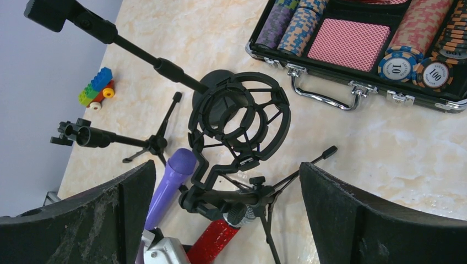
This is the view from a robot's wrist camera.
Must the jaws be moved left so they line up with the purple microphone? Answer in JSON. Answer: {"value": true}
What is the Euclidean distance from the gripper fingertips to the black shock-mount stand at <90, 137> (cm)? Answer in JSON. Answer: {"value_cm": 25.0}
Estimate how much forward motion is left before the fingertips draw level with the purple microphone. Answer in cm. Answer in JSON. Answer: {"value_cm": 14.3}
